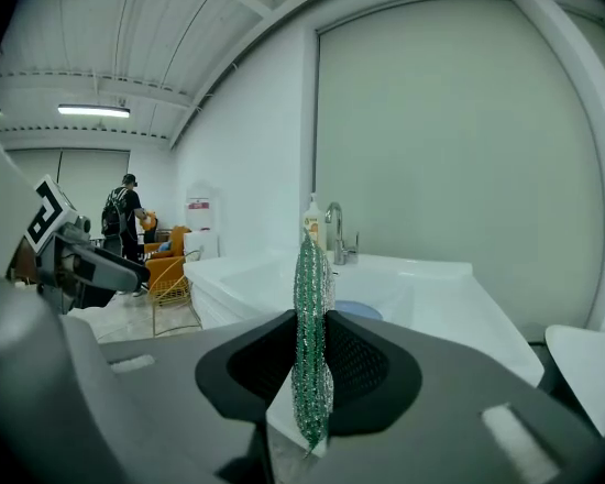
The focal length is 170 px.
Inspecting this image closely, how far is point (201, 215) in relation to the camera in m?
1.48

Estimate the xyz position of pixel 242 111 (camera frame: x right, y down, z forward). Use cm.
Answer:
(-53.7, -110.1, 116.0)

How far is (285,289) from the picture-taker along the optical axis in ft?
2.42

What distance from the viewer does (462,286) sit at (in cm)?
36.8

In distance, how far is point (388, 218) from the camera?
2.205 feet

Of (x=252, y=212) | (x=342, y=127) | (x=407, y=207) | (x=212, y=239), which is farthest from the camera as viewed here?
(x=212, y=239)

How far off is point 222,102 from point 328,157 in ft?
5.32

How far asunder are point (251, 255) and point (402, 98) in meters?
1.09

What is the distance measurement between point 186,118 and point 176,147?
3.327 ft

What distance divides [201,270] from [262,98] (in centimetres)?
123.8

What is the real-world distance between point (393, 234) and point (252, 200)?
0.91 metres

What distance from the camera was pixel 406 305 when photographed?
41.2cm

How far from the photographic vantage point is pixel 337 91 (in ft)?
2.47

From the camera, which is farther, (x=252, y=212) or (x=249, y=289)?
(x=252, y=212)

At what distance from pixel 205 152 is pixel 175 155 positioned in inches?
83.71

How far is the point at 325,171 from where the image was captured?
2.841 feet

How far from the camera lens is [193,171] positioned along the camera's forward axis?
6.603ft

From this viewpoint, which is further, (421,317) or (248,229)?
(248,229)

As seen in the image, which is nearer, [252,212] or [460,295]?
[460,295]

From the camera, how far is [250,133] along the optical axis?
1092 millimetres

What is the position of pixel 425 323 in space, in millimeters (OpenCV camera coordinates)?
(246, 173, 271)

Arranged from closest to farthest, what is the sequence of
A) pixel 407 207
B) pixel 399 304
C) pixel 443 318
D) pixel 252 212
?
1. pixel 443 318
2. pixel 399 304
3. pixel 407 207
4. pixel 252 212

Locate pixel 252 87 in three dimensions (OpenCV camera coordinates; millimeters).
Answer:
(-458, -1299, 1069)
